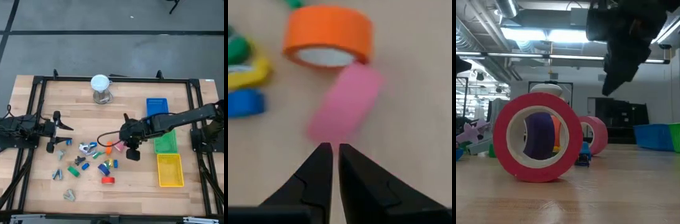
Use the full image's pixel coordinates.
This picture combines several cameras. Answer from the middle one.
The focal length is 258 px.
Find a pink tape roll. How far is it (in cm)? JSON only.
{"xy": [343, 102], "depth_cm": 14.8}
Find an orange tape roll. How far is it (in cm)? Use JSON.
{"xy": [329, 35], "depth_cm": 15.6}
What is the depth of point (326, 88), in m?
0.214
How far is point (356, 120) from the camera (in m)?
0.148
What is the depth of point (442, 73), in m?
0.203
